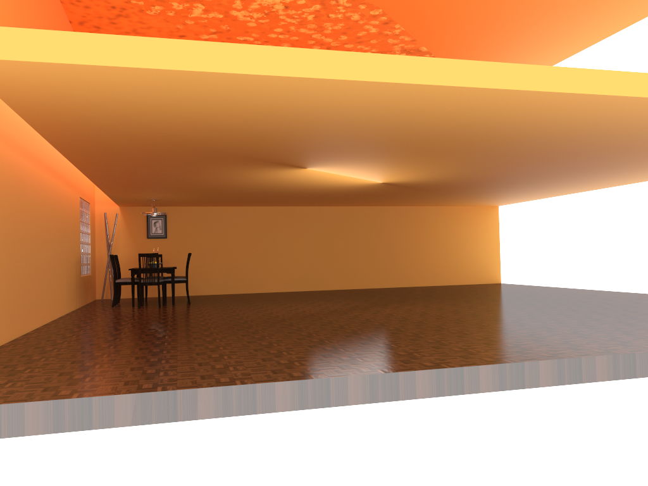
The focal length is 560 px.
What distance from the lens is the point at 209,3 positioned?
7.69 meters

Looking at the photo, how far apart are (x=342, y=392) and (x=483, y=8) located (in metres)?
6.79

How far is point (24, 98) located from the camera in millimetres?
3479

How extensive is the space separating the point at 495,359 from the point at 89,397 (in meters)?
2.43

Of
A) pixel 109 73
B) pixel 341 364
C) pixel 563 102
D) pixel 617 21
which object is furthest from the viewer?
pixel 617 21

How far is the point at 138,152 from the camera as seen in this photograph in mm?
5282

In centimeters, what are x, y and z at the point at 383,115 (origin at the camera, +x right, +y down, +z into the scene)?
(43, -94, 412)

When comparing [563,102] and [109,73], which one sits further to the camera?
[563,102]

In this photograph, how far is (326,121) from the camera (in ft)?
14.0

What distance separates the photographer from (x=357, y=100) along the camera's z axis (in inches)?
146

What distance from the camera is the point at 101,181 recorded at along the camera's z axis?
719 cm

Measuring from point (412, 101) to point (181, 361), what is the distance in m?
2.35

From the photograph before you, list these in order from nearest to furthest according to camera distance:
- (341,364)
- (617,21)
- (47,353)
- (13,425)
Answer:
(13,425) < (341,364) < (47,353) < (617,21)

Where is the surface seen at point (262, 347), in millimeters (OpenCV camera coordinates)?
(-473, 806, 4346)

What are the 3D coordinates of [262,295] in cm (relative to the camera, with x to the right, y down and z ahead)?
(-113, 96, 1025)

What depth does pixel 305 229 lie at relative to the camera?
11.4 metres

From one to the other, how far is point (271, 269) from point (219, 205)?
5.32 feet

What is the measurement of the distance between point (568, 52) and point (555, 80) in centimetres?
728

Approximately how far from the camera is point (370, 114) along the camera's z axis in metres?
4.09

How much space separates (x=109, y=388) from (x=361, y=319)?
3.42 m

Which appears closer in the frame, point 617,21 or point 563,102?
point 563,102

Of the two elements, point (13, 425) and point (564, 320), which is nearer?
point (13, 425)

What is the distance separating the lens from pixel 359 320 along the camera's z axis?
5966mm
